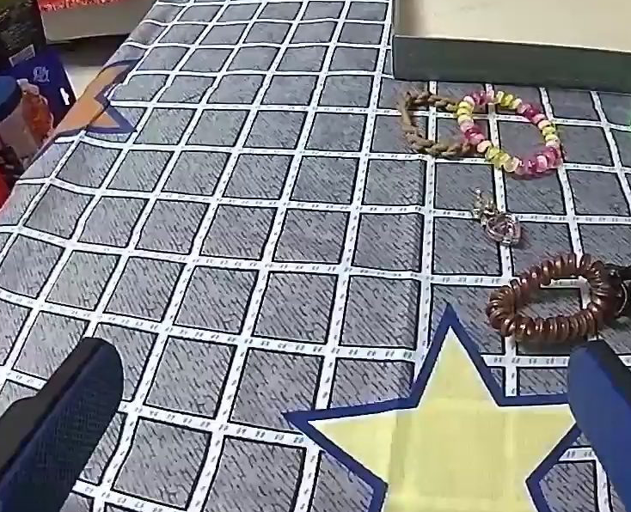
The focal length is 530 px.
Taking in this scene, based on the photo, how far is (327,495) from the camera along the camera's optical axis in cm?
19.2

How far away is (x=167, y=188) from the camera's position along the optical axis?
1.008 ft

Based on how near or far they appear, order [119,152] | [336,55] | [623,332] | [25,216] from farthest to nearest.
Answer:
1. [336,55]
2. [119,152]
3. [25,216]
4. [623,332]

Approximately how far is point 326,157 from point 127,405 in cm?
17.9

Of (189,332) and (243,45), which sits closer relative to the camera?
(189,332)

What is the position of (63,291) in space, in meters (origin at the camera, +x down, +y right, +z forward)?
(0.022, -0.136, 0.263)

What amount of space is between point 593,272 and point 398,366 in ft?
0.33

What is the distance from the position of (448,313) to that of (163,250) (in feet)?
0.49

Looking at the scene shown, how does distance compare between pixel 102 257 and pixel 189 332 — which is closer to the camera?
pixel 189 332

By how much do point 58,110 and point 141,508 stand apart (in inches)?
23.97

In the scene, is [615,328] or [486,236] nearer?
[615,328]

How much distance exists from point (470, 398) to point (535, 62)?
236 millimetres

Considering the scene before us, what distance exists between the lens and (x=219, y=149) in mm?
324

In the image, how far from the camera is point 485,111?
0.33m

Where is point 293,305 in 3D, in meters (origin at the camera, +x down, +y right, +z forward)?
(0.023, -0.010, 0.249)

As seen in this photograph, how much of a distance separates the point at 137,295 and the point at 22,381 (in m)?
0.08

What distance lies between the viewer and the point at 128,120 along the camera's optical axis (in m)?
0.35

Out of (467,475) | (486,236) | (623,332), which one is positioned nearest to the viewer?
(467,475)

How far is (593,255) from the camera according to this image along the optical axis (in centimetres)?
24.6

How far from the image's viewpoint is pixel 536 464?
0.618 feet

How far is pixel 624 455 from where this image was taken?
0.08 metres

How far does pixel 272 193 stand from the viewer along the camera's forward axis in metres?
0.30

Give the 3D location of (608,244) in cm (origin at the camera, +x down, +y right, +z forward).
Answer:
(-0.3, 15.3, 24.9)
